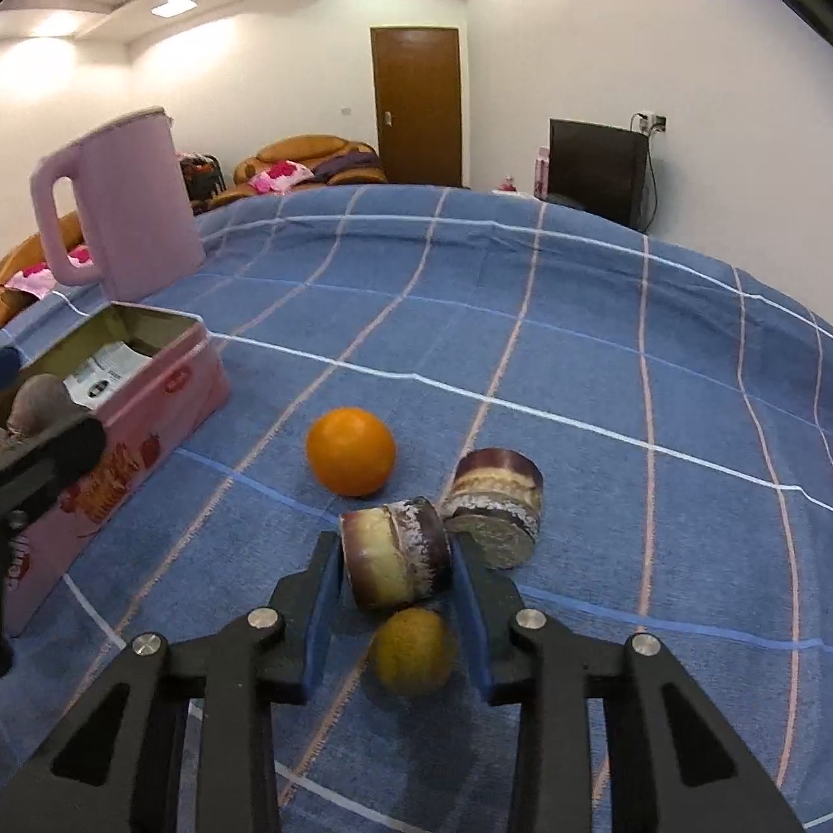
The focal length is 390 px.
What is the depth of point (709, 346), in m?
0.214
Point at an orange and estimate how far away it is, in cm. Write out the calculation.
Position in the image: (350, 449)
Endpoints: (307, 434), (391, 468)
Size in pixels = sqrt((391 - 307)**2 + (468 - 434)**2) = 91 px
True size ~ 3.6 cm
Depth = focal length * true size / size in pixels = 390 * 3.6 / 91 = 15.4 cm
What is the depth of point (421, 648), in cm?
9.7
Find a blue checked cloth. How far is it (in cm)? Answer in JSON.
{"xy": [681, 406], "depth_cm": 18.5}
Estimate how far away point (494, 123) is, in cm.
246.2
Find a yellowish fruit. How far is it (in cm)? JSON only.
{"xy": [414, 646], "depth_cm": 9.7}
